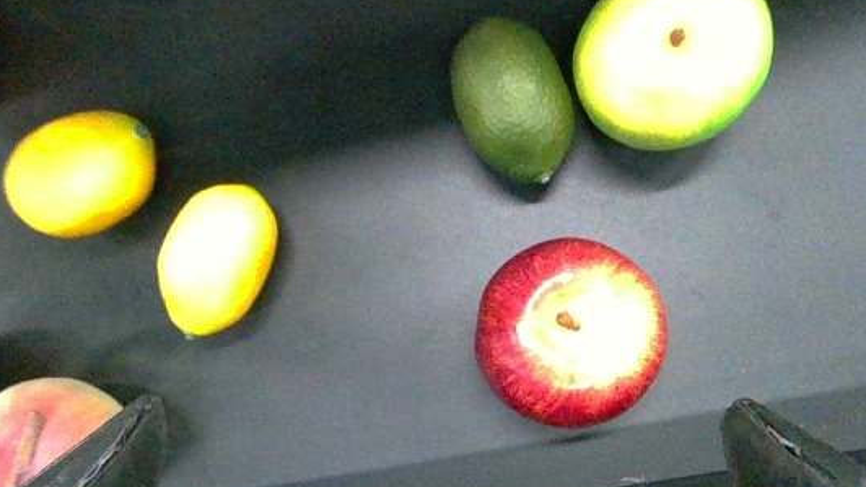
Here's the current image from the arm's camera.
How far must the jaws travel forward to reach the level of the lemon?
About 21.2 centimetres along the axis.
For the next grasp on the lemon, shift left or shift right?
Looks like left.
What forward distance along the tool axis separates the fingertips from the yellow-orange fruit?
25.4 centimetres from the fingertips.
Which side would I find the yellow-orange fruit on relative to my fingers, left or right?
My answer: left.
